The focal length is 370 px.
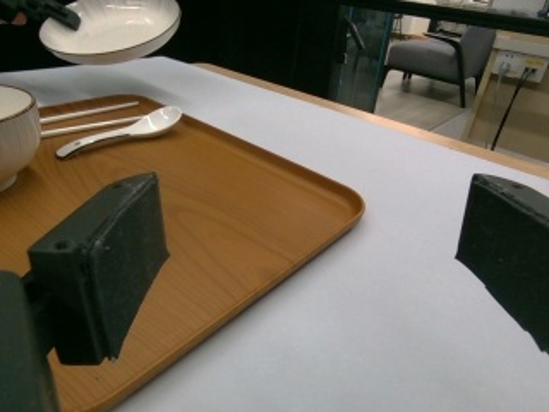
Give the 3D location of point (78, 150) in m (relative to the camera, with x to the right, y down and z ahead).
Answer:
(-0.188, -0.053, 0.365)

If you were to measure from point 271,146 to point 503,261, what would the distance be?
0.350 metres

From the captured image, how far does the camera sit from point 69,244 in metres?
0.069

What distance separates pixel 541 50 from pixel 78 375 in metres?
1.555

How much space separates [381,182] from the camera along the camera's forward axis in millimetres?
368

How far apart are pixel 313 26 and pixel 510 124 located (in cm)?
84.4

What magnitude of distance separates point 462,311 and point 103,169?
31.6 cm

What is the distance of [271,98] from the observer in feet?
1.909

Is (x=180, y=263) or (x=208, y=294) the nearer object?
(x=208, y=294)

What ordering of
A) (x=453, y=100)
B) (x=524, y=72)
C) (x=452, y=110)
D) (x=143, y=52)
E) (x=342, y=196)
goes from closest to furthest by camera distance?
(x=342, y=196), (x=143, y=52), (x=524, y=72), (x=452, y=110), (x=453, y=100)

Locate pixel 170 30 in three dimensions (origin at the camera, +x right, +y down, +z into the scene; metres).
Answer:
(-0.137, -0.234, 0.501)

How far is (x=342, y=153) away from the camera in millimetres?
421

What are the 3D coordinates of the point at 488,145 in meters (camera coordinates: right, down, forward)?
(0.845, -0.241, 1.427)

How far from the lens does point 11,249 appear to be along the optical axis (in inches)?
9.85

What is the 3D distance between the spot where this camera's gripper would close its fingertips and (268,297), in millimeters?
129

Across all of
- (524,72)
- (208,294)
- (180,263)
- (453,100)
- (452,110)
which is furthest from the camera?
(453,100)

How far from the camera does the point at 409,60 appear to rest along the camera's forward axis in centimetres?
308.5

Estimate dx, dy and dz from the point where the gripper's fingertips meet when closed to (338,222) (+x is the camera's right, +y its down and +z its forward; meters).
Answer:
(0.038, 0.007, 0.187)

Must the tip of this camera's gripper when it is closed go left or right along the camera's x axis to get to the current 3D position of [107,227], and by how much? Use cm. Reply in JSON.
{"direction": "left", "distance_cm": 4.7}

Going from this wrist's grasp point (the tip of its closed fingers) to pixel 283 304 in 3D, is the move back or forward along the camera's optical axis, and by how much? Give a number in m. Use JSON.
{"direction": "forward", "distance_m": 0.114}

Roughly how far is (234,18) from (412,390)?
4.747 feet

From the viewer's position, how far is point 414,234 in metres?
0.295

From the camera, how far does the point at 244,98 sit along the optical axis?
572 mm

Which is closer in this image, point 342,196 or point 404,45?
point 342,196

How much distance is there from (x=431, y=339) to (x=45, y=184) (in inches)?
12.49

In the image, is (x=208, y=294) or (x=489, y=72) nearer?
(x=208, y=294)

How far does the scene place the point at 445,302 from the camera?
23.3cm
